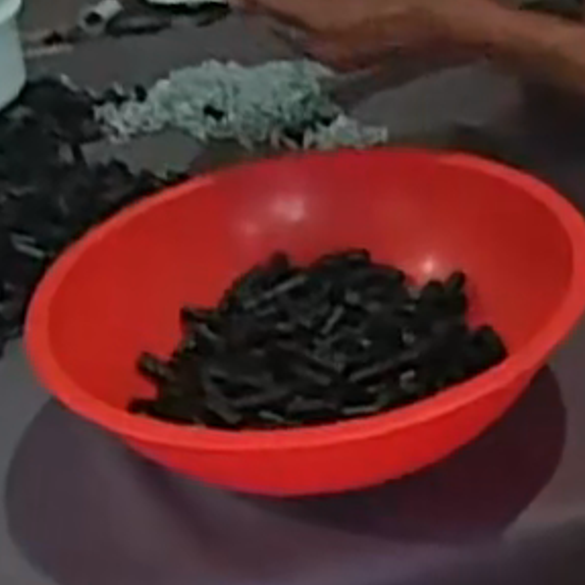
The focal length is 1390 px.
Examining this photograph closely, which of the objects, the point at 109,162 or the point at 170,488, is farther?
the point at 109,162

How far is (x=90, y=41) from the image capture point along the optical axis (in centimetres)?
116.2

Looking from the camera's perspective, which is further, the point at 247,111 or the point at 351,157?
the point at 247,111

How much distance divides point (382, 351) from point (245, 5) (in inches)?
11.44

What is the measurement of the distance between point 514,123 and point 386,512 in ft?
1.414

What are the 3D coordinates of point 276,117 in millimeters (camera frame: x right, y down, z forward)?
(-11, -124, 994)

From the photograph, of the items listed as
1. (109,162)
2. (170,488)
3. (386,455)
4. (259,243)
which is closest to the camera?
(386,455)

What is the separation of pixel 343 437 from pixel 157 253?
0.631 ft

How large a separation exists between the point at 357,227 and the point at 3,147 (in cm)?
36.1

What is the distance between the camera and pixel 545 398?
23.53 inches

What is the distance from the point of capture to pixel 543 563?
583 mm

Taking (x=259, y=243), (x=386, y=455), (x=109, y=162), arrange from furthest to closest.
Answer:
(x=109, y=162)
(x=259, y=243)
(x=386, y=455)

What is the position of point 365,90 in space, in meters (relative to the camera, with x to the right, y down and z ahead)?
(0.051, -0.138, 0.957)

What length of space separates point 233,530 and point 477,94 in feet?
1.421

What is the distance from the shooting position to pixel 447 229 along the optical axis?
27.32 inches

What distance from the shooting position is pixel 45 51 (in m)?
1.150

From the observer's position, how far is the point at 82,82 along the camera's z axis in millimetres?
1084

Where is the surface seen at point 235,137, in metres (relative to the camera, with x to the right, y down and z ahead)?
(-0.039, -0.107, 0.977)

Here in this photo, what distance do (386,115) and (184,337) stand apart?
32.1 cm

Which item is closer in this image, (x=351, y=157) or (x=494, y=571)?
(x=494, y=571)

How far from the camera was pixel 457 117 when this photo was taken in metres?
0.945

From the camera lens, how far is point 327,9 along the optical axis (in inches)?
30.88

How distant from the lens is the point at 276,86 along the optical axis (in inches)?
39.57
